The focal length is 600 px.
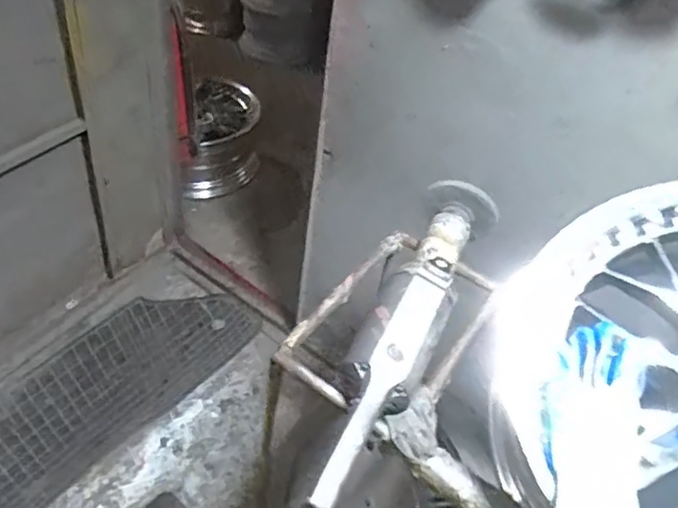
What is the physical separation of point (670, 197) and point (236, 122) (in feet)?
4.98

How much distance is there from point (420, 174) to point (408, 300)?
423mm

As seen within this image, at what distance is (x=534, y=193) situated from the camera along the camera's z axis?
103.5 centimetres

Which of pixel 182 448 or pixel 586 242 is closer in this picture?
pixel 586 242

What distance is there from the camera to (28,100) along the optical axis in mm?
1309

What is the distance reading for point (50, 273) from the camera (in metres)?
1.30

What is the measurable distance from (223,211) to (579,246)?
1341mm

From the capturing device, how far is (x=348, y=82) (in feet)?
3.55

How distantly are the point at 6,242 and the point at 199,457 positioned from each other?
0.64 metres

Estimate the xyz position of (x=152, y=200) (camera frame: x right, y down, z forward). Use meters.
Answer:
(-0.634, -0.181, 1.972)

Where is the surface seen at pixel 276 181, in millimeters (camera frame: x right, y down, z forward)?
(-210, -240, 1961)

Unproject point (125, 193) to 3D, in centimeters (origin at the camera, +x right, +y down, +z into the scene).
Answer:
(-70.8, -20.0, 190.7)

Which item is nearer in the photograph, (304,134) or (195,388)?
(195,388)

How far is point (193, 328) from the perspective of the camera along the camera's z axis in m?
1.58

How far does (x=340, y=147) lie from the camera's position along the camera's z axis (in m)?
1.18

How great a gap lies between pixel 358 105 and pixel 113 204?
1.11m

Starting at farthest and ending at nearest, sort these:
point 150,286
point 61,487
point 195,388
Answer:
point 150,286 → point 195,388 → point 61,487

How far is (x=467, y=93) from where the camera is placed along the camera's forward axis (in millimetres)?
1029

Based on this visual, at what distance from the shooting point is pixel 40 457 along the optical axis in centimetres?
130.9

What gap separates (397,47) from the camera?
1.01 metres

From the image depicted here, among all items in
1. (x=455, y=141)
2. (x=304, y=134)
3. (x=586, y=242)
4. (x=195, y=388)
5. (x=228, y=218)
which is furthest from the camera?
(x=304, y=134)

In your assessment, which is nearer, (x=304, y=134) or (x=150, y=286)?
(x=150, y=286)

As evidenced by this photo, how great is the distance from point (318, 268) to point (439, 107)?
0.44 meters
